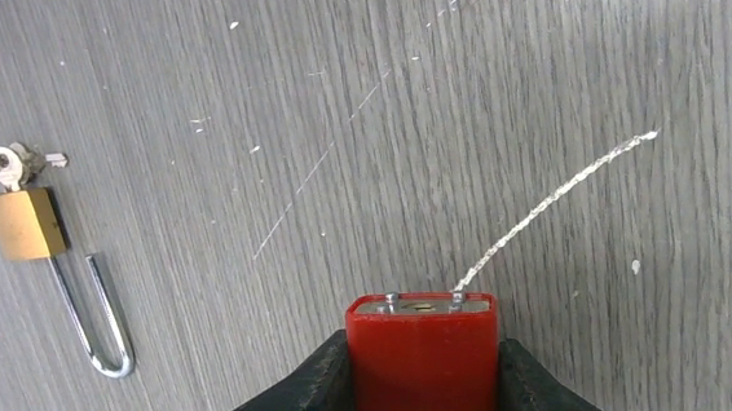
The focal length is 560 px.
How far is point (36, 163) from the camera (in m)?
0.210
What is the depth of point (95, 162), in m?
0.198
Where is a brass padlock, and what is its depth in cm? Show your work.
Location: (21, 212)
Opposite edges: (15, 192), (35, 259)
Apparent size = √((35 − 15)² + (259 − 192)²) = 70 px
True size ≈ 2.5 cm
Distance from the camera = focal length × true size ÷ apparent size = 560 × 2.5 ÷ 70 = 20.0 cm
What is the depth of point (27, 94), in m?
0.202
